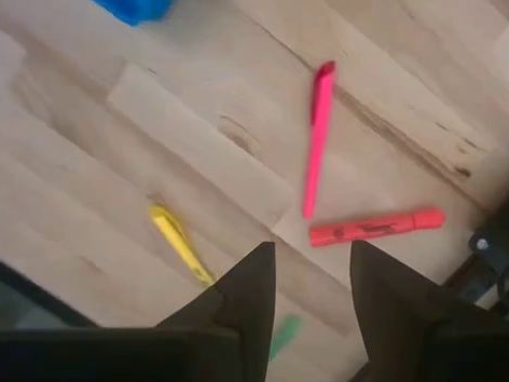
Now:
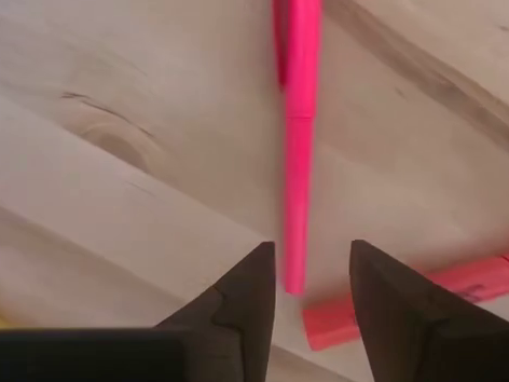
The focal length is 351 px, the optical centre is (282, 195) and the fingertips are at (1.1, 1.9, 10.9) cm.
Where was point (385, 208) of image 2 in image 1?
[355, 184]
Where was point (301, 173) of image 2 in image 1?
[316, 161]
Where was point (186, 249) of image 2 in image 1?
[259, 191]
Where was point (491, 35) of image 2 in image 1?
[406, 110]
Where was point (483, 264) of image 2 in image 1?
[399, 216]
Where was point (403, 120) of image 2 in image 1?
[366, 143]
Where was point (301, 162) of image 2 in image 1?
[317, 156]
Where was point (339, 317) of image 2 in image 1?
[328, 232]
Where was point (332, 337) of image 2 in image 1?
[324, 241]
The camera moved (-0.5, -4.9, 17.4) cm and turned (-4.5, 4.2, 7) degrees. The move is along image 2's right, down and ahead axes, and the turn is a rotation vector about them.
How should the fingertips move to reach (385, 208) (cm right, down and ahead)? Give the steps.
Same point in image 1: (355, 184)
Lens distortion: small
Corrected for the turn = (355, 184) rotated by (4.5, -4.2, -7) degrees = (325, 149)
Shift in x = 325 − 385 = -60 px
Pixels from centre = 325 − 282 = 43 px
Depth = (focal length × move right − pixels from centre × move ahead) / shift = (351 × (-0.5) − 43 × 17.4) / (-60) = (-175.5 − 748.2) / (-60) = -923.7 / (-60) = 15.4 cm
Right of the camera = (x − centre x) × depth / focal length = (385 − 282) × 15.4 / 351 = 4.5 cm
Down from the camera = (y − centre y) × depth / focal length = (208 − 195) × 15.4 / 351 = 0.6 cm
Offset = (right, down, depth) − fingertips = (4.5, 0.6, 15.4) − (1.1, 1.9, 10.9) = (3.4, -1.3, 4.5) cm
Would closing now pinch that exact spot? no
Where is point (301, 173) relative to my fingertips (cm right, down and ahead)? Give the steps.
Same point in image 1: (316, 161)
Lens distortion: small
Corrected for the turn = (316, 161) rotated by (4.5, -4.2, -7) degrees = (284, 131)
Shift in y = 131 − 173 = -42 px
Pixels from centre = 131 − 195 = -64 px
Depth = (focal length × move down − pixels from centre × move ahead) / shift = (351 × (-4.9) − (-64) × 17.4) / (-42) = (-1719.9 − (-1113.6)) / (-42) = -606.3 / (-42) = 14.4 cm
Right of the camera = (x − centre x) × depth / focal length = (301 − 282) × 14.4 / 351 = 0.8 cm
Down from the camera = (y − centre y) × depth / focal length = (173 − 195) × 14.4 / 351 = -0.9 cm
Offset = (right, down, depth) − fingertips = (0.8, -0.9, 14.4) − (1.1, 1.9, 10.9) = (-0.3, -2.8, 3.5) cm
Would closing now pinch that exact spot? no
